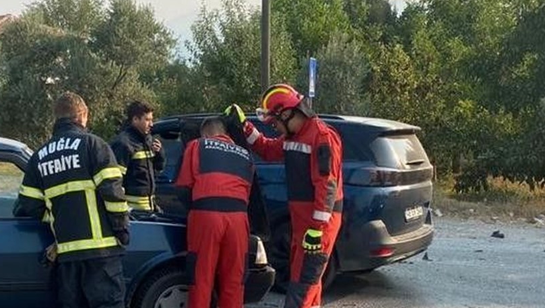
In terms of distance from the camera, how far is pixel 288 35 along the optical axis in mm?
25171

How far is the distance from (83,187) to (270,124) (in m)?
1.69

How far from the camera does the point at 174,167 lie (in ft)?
25.2

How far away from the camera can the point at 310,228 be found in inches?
214

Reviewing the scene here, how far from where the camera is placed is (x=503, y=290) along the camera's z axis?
7945 mm

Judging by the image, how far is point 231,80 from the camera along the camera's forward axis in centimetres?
2309

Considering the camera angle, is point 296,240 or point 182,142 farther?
point 182,142

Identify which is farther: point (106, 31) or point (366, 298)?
point (106, 31)

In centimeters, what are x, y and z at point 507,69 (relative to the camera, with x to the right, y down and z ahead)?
(571, -206, 2089)

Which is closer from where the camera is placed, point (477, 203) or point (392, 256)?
point (392, 256)

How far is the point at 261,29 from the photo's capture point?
54.2 feet

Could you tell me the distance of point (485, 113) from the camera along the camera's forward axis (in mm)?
20989

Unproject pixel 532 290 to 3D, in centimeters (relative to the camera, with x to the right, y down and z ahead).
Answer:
(241, 127, 794)

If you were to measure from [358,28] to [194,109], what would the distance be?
13.4 metres

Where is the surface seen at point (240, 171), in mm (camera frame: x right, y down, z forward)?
(-212, 112, 5504)

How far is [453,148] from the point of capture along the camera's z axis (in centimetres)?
2127

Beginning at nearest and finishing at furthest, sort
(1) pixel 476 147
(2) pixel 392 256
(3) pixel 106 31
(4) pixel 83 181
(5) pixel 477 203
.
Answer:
(4) pixel 83 181, (2) pixel 392 256, (5) pixel 477 203, (1) pixel 476 147, (3) pixel 106 31

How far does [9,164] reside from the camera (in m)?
5.41

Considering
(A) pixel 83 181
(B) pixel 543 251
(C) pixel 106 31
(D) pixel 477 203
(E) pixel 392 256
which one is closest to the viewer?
(A) pixel 83 181

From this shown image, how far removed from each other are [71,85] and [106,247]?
2151 centimetres

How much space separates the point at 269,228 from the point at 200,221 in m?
1.28

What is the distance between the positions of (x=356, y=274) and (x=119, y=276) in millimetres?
3870

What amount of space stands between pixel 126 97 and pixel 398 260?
62.8 ft
